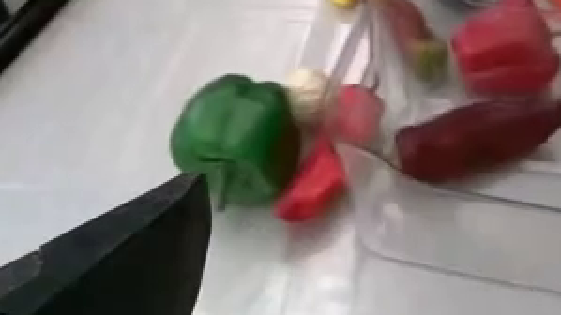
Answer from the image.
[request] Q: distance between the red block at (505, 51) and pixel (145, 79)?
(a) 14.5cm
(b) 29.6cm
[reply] b
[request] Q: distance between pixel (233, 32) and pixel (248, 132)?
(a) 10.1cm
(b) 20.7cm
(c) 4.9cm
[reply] b
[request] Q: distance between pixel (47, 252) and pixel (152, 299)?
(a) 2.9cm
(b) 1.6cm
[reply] b
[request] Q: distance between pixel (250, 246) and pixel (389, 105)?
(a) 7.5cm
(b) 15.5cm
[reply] b
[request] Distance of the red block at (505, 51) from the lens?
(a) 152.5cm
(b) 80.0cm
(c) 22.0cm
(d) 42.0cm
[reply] d
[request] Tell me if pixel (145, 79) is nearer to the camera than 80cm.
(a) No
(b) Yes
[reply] b
